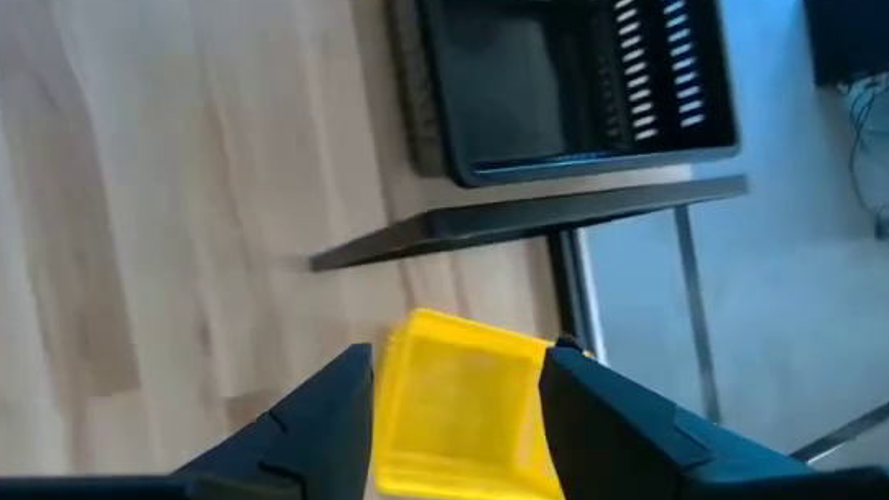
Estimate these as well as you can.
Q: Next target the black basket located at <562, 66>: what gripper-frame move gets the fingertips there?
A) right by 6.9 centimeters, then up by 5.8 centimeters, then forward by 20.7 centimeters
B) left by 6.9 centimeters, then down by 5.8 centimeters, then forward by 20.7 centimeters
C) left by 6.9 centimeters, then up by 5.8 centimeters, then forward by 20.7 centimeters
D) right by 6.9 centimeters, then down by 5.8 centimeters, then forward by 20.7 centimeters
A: A
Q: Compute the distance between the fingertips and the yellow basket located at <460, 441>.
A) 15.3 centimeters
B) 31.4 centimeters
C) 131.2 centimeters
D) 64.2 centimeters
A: B
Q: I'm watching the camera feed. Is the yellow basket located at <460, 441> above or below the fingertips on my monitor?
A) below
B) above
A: A
